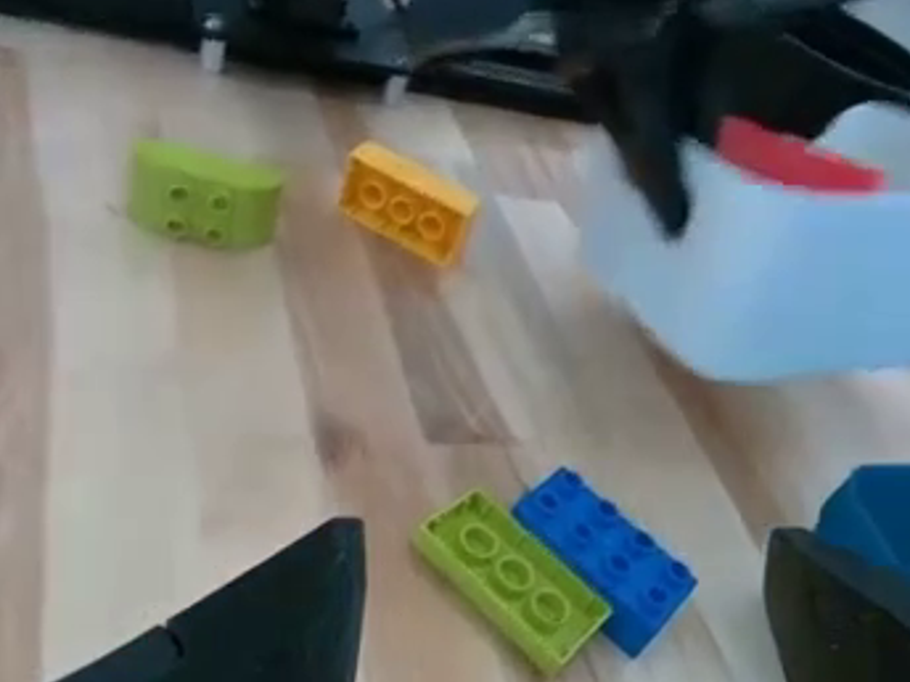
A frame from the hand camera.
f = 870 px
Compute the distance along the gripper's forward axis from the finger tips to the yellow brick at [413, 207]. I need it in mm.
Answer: 318 mm ahead.
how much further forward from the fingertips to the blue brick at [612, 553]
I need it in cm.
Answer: 16.2 cm forward.
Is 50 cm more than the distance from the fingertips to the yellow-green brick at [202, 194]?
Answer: yes
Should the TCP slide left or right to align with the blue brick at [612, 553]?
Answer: Right.
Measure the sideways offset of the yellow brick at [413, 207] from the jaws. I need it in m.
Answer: Maybe 0.046 m to the left.
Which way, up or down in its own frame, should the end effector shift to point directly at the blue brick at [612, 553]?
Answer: The gripper should go down.
